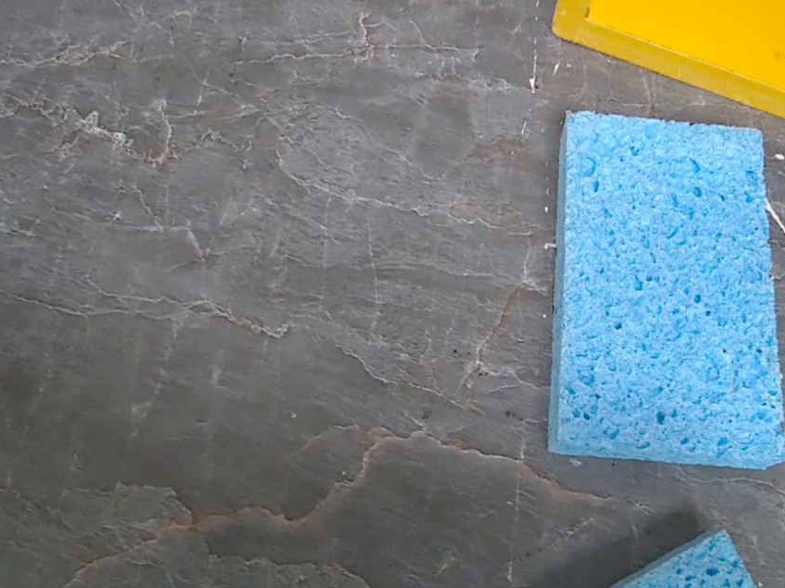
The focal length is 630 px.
Does the width of the light blue sponge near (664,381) fall short of 0.1 m?
1) No
2) Yes
-> 2
Keeping the camera still, which direction would the light blue sponge have to move to be centred left-to-right in the image? Choose left or right.
1) left
2) right
-> 1
